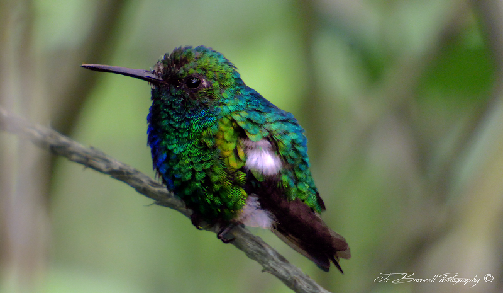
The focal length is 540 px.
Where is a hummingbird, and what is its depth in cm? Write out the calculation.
Position in the image: (232, 154)
Endpoints: (106, 65), (342, 271)
Apparent size = sqrt((342 - 106)^2 + (271 - 65)^2) = 313 px
Actual size: about 6.5 cm
Depth = focal length * actual size / apparent size = 540 * 6.5 / 313 = 11.2 cm
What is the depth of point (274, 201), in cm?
10.8
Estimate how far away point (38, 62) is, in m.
0.141
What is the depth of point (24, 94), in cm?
13.4
